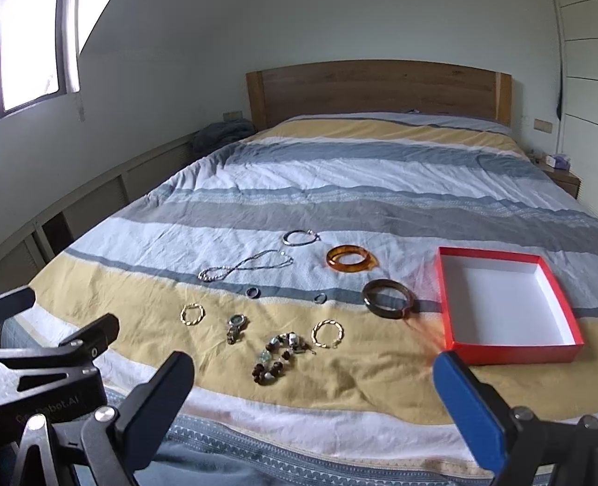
Work out how far pixel 335,121 is from the camera's viewpoint. The photo places pixel 335,121 at a depth of 152.3 centimeters.
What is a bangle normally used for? Wearing on the wrist as jewellery
Which is the closer of the two, pixel 131,334 or pixel 342,247? Comparing pixel 131,334 and pixel 342,247, the smaller distance from the camera belongs to pixel 131,334.
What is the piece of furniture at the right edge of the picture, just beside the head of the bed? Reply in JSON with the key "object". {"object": "nightstand"}
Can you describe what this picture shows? Several pieces of jewellery and an open red box with a white inside are laid out on a bed with striped bedding, with black robot grippers in the foreground.
What is the distance between the camera and the empty red box near 504,303? Seen from the camera, the empty red box near 504,303 lies at a depth of 34.5 centimeters.
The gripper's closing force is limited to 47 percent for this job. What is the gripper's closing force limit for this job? The closing force limit is 47 percent.
